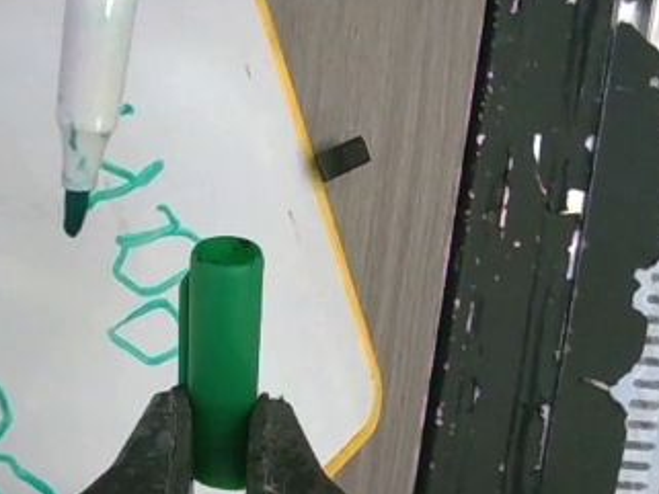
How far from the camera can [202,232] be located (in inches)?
13.31

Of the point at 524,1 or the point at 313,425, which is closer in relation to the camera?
the point at 313,425

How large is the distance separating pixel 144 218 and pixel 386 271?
0.165 m

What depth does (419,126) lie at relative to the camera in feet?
1.462

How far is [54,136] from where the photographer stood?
11.16 inches

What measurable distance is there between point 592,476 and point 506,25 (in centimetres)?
23.5

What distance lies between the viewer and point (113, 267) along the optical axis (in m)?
0.296

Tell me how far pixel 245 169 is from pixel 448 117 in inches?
4.96

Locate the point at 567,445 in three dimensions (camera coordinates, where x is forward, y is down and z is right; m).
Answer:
(0.471, 0.104, 0.122)

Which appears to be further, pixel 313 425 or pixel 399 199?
pixel 399 199

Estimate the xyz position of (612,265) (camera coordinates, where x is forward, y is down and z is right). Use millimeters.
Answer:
(469, 10, 142)

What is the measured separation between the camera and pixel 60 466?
0.263 m

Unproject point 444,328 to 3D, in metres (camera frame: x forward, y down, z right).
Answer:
(0.459, 0.042, 0.057)

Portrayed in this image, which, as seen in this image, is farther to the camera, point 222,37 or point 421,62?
point 421,62

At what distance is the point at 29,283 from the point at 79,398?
0.132ft

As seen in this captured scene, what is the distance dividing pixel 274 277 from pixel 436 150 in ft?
0.401

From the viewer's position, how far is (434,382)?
1.510ft

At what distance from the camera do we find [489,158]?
454 mm

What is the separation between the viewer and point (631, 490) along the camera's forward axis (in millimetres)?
481

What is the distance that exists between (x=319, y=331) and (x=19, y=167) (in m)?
0.167

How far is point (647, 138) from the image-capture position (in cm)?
46.8
